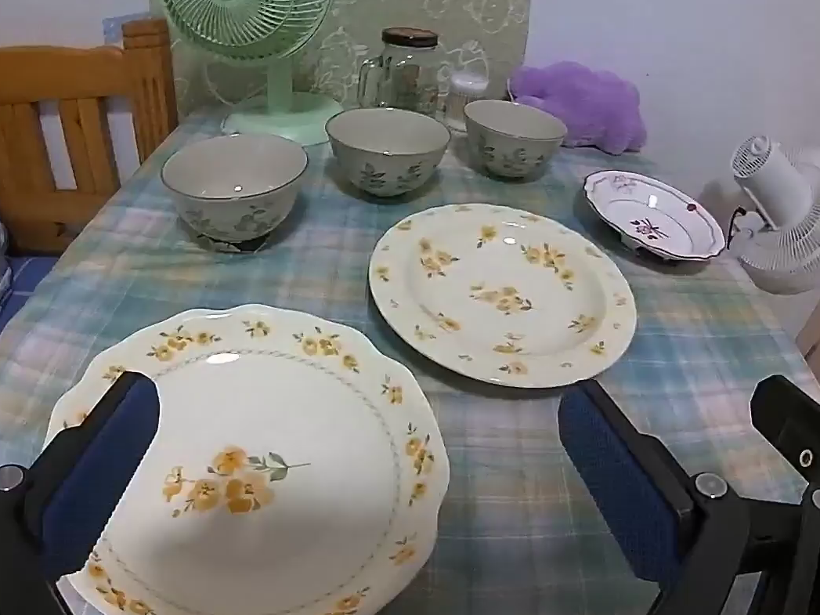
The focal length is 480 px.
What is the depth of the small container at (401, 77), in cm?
61.3
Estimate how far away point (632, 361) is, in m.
0.318
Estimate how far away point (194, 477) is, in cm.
22.9
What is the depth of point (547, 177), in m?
0.565
